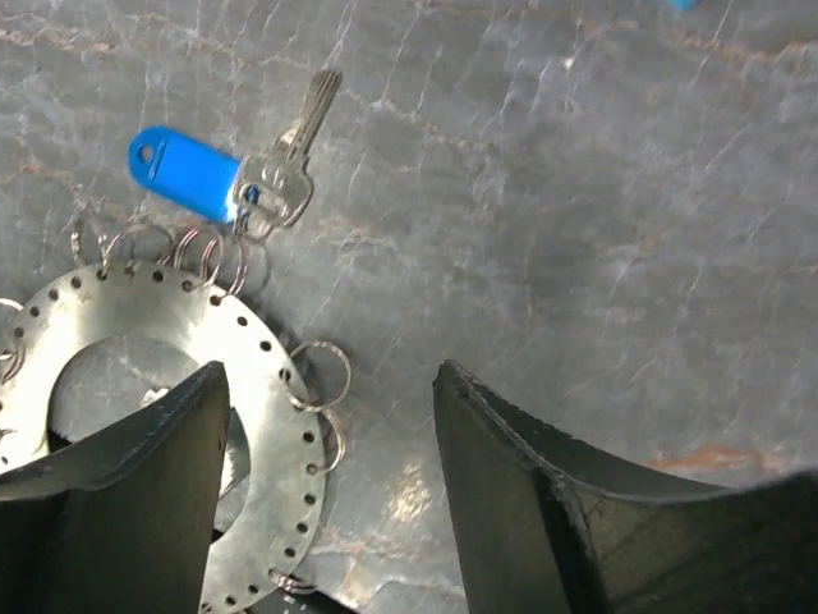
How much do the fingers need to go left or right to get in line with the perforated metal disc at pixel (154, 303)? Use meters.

left: 0.063 meters

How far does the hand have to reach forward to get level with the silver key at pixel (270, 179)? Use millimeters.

66 millimeters

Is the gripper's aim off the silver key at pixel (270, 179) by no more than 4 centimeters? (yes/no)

yes

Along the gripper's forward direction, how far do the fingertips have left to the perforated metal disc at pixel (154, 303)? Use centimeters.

4.3 centimeters

